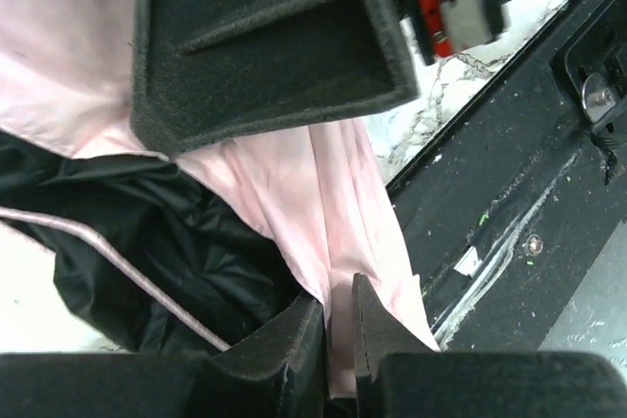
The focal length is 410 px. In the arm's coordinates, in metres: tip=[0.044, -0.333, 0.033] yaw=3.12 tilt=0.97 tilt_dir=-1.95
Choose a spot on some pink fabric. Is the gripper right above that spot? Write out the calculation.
Pink fabric: at (44, 51)
Where the gripper would land: (317, 277)
Gap right in the picture ≈ -0.090 m
Gap up in the picture ≈ 0.070 m
Picture right, in the arm's axes = (cos(yaw), sin(yaw)) = (cos(3.12), sin(3.12)) = (-1.000, 0.022)
Picture up, in the arm's axes = (-sin(yaw), cos(yaw)) = (-0.022, -1.000)
Move = gap right × picture right + gap up × picture up = -0.090 × (-1.000, 0.022) + 0.070 × (-0.022, -1.000) = (0.088, -0.072) m
Target = tip + move = (0.044, -0.333) + (0.088, -0.072) = (0.132, -0.405) m
Distance to move = √(0.088² + (-0.072)²) = 0.114 m
Lined up (within 0.02 m)? 0.114 ≥ 0.02, so no
